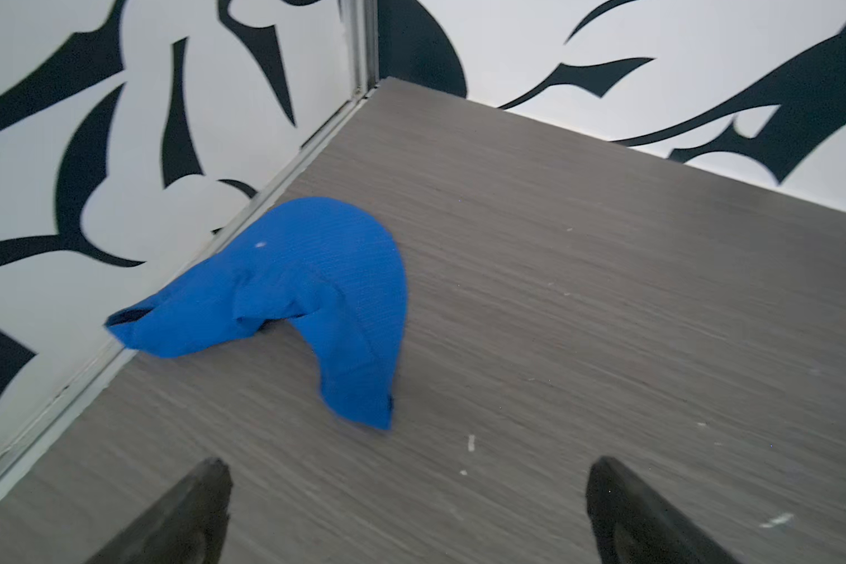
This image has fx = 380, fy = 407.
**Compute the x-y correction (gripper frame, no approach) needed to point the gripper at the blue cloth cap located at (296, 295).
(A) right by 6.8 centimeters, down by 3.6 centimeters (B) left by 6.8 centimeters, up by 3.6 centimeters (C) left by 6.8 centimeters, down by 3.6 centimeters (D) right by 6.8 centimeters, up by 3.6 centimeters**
C

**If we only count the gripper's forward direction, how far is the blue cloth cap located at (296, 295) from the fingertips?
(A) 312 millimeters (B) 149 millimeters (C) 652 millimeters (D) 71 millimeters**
B

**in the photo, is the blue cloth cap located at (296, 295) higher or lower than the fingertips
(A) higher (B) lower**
A

